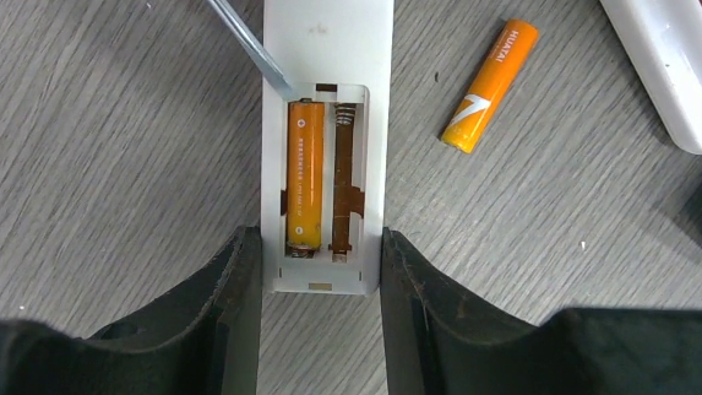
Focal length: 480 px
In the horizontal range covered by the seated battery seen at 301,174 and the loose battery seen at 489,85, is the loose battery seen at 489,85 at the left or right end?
right
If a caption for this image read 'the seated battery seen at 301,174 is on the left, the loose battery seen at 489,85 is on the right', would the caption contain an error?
no
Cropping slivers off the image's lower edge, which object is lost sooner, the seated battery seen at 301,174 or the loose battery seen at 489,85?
the seated battery
